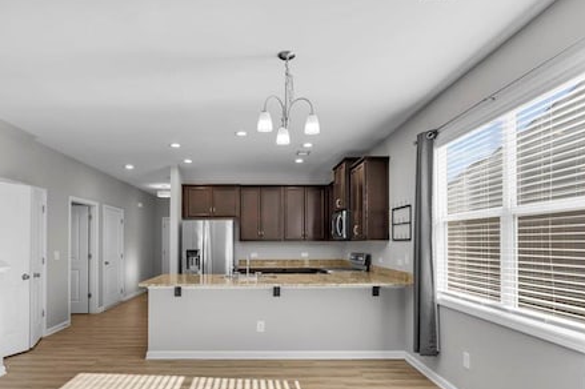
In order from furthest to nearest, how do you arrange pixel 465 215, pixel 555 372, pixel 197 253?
pixel 197 253, pixel 465 215, pixel 555 372

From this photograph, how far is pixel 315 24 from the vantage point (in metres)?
2.81

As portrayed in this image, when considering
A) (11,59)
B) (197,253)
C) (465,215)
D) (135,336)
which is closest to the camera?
(11,59)

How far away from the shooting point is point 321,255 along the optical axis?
879cm

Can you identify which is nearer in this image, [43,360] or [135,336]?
[43,360]

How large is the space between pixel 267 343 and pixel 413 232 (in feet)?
6.38

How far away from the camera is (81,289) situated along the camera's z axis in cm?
787

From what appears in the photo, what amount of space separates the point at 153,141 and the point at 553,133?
173 inches

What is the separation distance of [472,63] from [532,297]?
5.50ft

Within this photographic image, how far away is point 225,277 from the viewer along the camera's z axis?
5.50 m

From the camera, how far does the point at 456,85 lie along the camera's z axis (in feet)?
13.1

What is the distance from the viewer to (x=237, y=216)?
8277mm

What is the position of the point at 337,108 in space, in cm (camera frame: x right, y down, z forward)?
(42, -81, 459)

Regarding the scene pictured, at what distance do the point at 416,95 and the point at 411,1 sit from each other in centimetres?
175

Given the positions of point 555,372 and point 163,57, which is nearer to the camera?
point 555,372

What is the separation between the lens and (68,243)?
22.2 ft

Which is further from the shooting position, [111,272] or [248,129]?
[111,272]

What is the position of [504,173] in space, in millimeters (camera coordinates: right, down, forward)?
(1416, -134, 3344)

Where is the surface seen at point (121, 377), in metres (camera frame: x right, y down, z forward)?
(-1.60, 1.72, 4.30)

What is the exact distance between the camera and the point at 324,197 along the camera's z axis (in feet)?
27.9

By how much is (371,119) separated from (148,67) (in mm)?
2476

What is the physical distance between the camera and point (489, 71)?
345 centimetres

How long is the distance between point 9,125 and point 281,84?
3.24 metres
